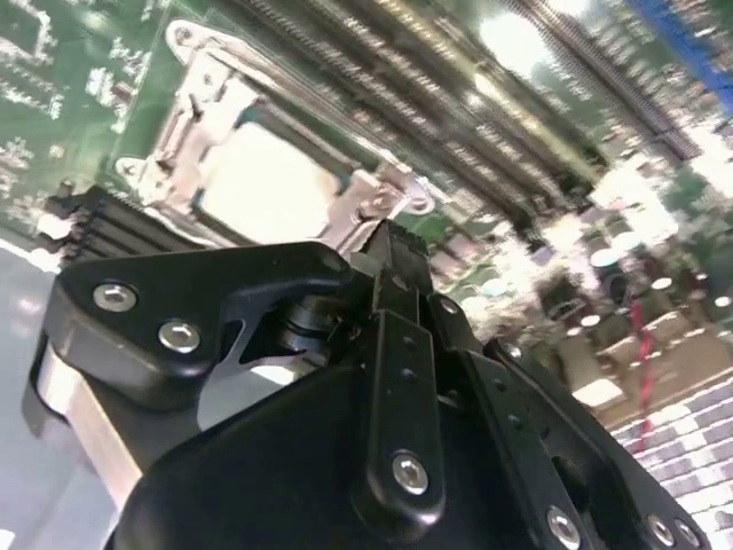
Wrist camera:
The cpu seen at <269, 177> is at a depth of 15.9 cm.
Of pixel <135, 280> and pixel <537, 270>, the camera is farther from pixel <537, 270>.
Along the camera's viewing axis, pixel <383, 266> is 13.0 cm out.
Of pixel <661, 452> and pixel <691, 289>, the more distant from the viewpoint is pixel <661, 452>.
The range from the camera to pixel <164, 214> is 17.9 cm.
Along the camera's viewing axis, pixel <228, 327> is 9.2 cm out.
